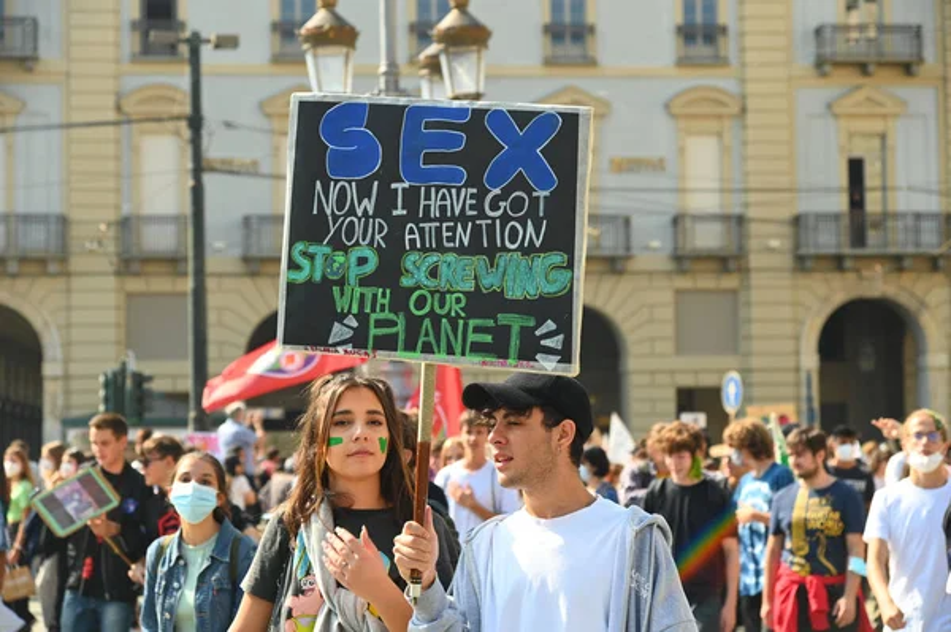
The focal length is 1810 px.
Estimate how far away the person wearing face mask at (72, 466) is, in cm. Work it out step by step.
Endpoints: (69, 449), (69, 477)
Real span ≈ 20.9 cm
Apparent span = 477 − 449 = 28 px
Depth = focal length × real span ÷ apparent span = 1810 × 20.9 ÷ 28 = 1351.0 cm
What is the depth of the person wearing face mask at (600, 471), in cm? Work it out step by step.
Endpoints: (593, 446), (606, 499)
Real span ≈ 35.2 cm
Apparent span = √((606 − 593)² + (499 − 446)²) = 55 px
Depth = focal length × real span ÷ apparent span = 1810 × 35.2 ÷ 55 = 1158.4 cm
